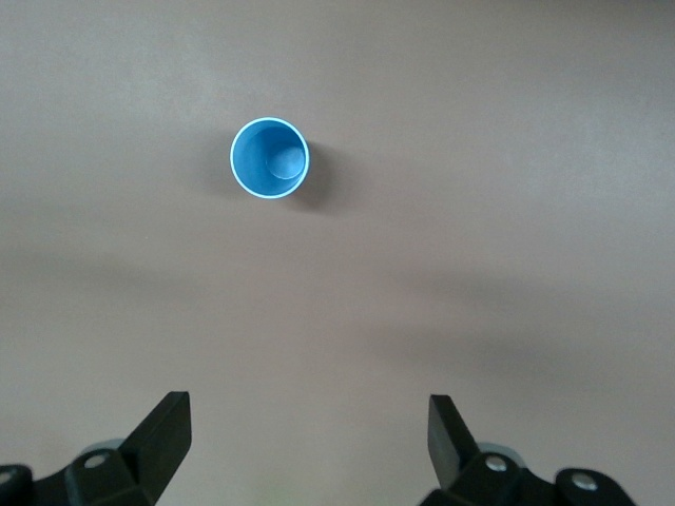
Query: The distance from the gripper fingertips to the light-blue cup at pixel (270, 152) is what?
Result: The fingertips are 388 mm from the light-blue cup at pixel (270, 152).
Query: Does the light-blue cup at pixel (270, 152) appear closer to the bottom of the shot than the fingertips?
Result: No.
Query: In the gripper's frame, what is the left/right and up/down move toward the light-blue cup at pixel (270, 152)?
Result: To center the light-blue cup at pixel (270, 152) on the tool axis, the gripper moves 71 mm to the left and 145 mm up.
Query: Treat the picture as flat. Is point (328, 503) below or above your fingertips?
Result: Point (328, 503) appears below the fingertips in the picture.
